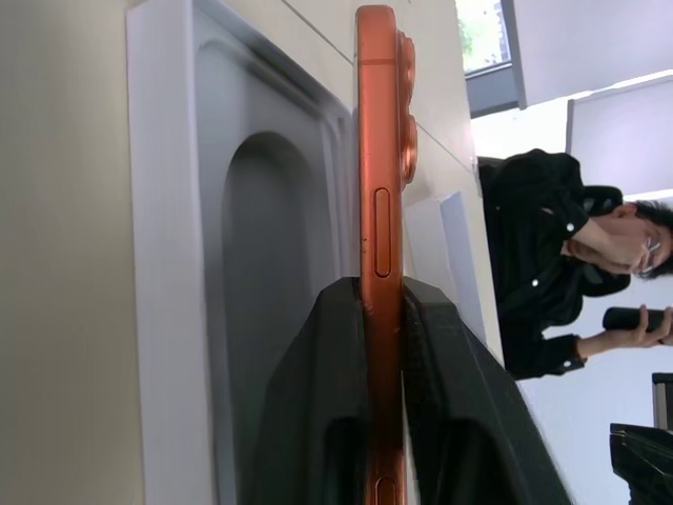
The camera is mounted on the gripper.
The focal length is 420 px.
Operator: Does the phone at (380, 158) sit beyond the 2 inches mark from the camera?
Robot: Yep.
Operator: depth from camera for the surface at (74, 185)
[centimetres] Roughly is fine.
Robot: 8 centimetres.
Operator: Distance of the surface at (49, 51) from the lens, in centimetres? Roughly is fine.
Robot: 8 centimetres.
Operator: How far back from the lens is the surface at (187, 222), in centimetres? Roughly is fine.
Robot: 9 centimetres.
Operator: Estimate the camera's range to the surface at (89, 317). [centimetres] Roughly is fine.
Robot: 8 centimetres.
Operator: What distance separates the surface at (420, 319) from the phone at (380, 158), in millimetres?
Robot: 34 millimetres.
